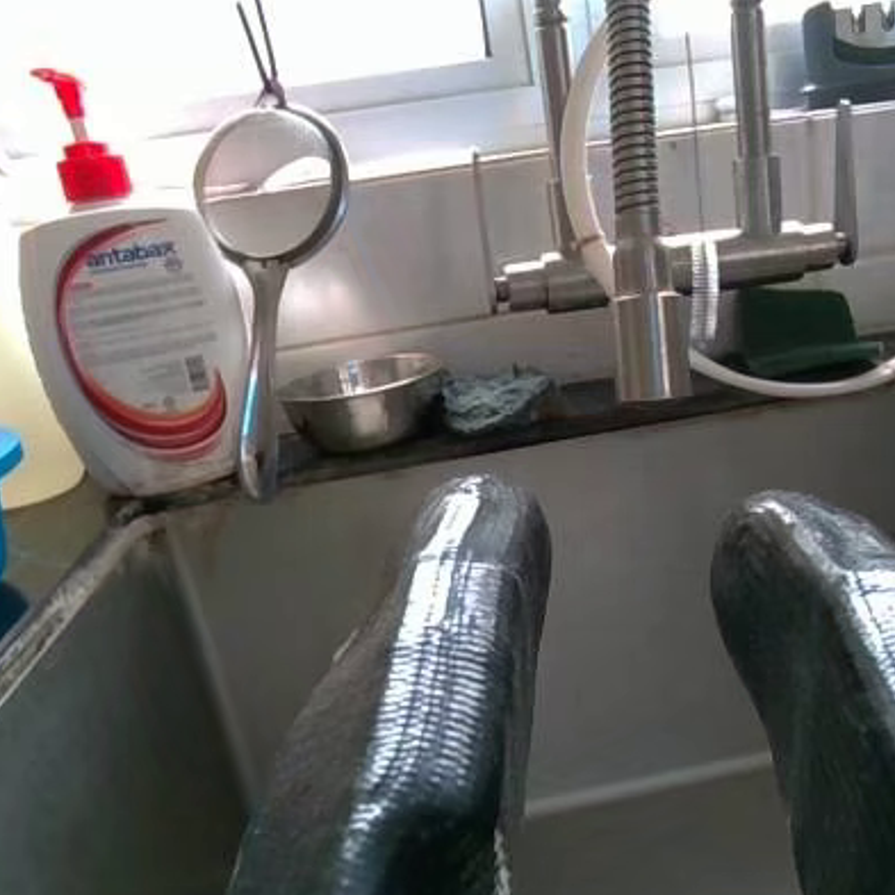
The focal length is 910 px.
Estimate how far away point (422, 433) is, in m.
0.45
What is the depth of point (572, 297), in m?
0.44
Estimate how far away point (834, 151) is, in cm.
46.8
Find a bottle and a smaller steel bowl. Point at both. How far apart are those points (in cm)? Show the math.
Bottle: pixel (128, 297), depth ≈ 40.5 cm
Smaller steel bowl: pixel (356, 406), depth ≈ 43.8 cm
Gap across the image ≈ 10.6 cm
Depth gap = 43.8 − 40.5 = 3.3 cm
Total distance = √(gap across the image² + depth gap²) = √(10.6² + 3.3²) = 11.1 cm
